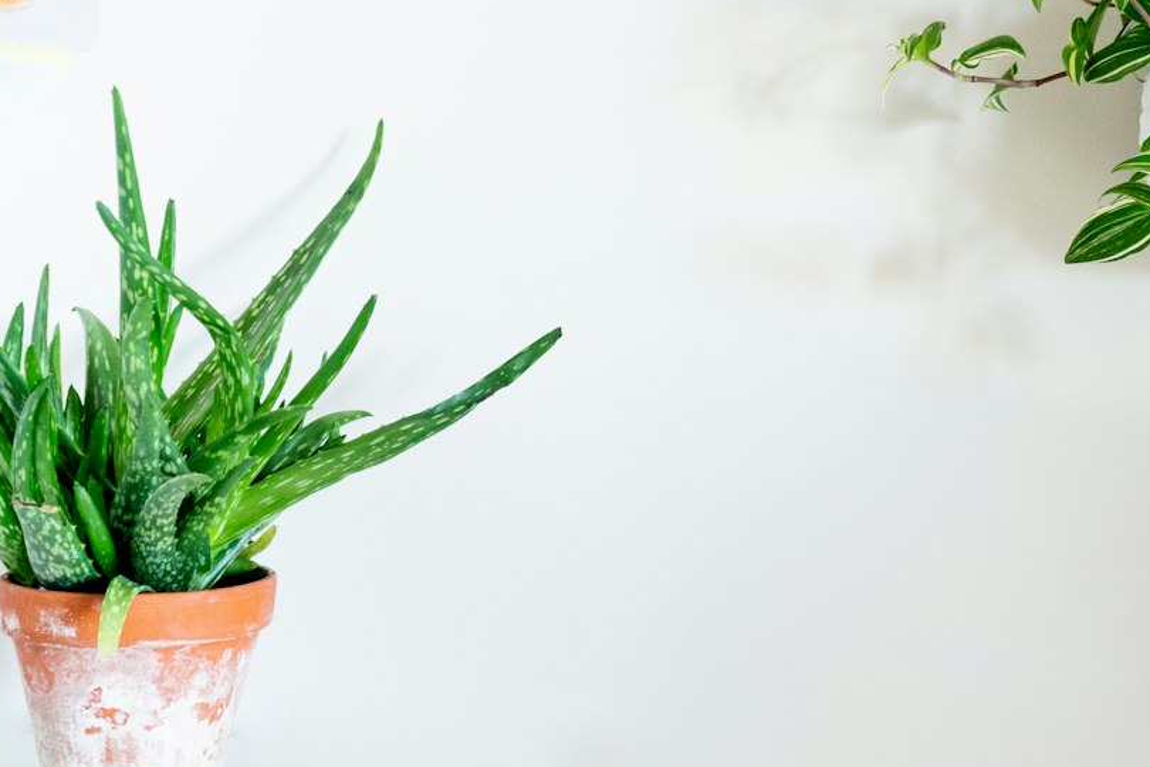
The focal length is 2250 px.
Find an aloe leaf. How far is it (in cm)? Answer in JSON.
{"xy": [372, 446], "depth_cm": 150.0}
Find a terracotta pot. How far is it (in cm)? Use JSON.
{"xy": [132, 698], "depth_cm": 146.7}
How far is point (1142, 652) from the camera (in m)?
1.68
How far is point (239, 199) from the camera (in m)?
1.69
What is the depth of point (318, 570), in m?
1.68
